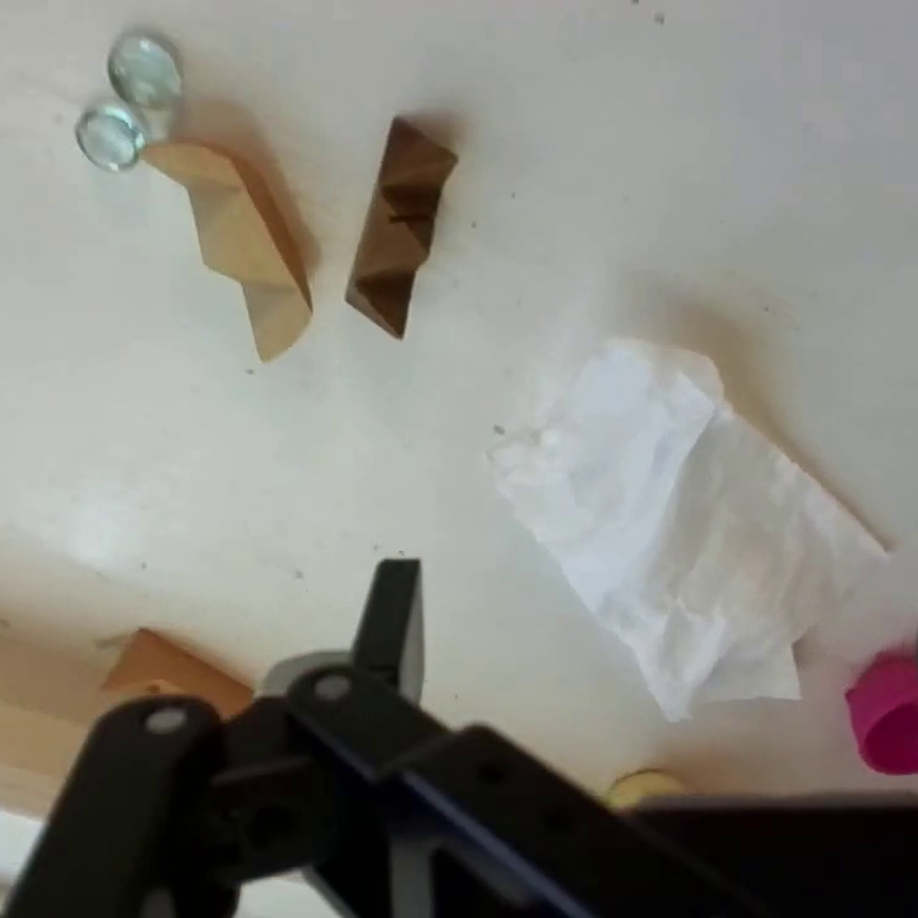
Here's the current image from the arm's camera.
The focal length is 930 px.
The distance from the camera to the crumpled white cloth at column 700, row 536 is 36.8 cm.
The crumpled white cloth at column 700, row 536 is roughly 9.9 cm across.
The image puts the pink bowl at column 891, row 706 at a depth of 42.0 cm.
